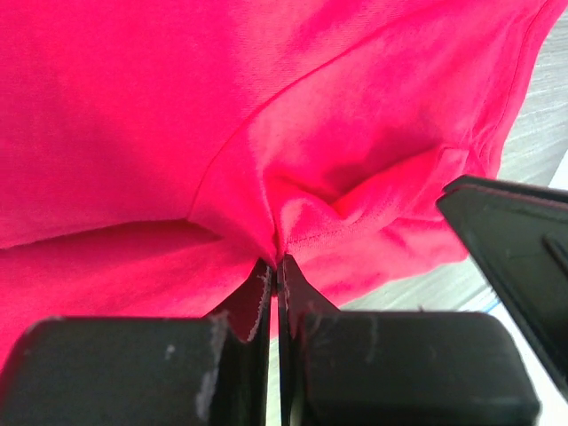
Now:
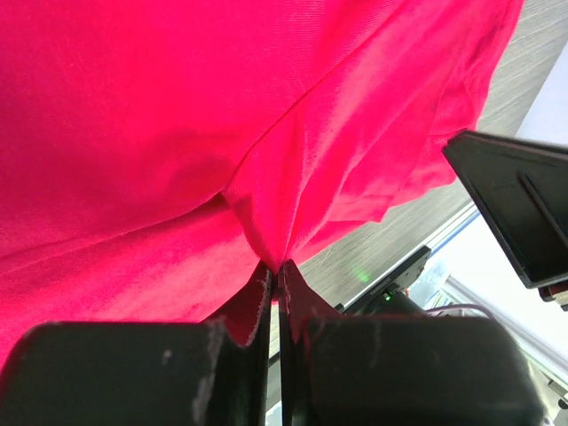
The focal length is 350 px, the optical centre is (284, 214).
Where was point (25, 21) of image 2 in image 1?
out of view
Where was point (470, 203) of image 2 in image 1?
[487, 287]
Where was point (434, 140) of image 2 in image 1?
hidden
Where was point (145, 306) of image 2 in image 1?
hidden
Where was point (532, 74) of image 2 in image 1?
[546, 154]
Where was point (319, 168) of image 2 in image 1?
[303, 213]
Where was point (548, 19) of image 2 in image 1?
[556, 99]
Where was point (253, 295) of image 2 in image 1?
on the gripper
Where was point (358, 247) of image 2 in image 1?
hidden
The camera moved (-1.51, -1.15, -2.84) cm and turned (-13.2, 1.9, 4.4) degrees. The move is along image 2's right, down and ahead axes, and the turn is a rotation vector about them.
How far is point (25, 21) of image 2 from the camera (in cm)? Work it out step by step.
In image 1: out of view, so can't triangulate
Estimated depth ≈ 7.5 cm
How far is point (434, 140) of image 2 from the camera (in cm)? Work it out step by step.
In image 1: hidden, so can't triangulate
Estimated depth ≈ 24.3 cm
